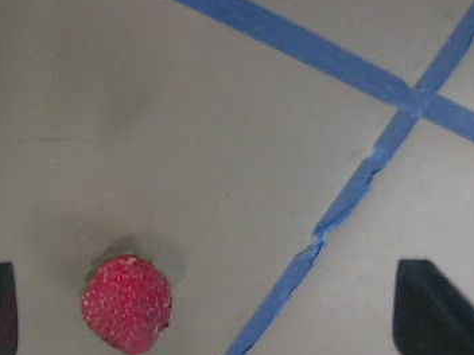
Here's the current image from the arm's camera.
Q1. Lateral offset, tool tip to the loose strawberry?
A1. 22 mm left

Q2. Quick one: depth of the loose strawberry?
A2. 209 mm

Q3. How big a vertical shift, in the end effector's frame, aims the gripper at the loose strawberry?
A3. 31 mm down

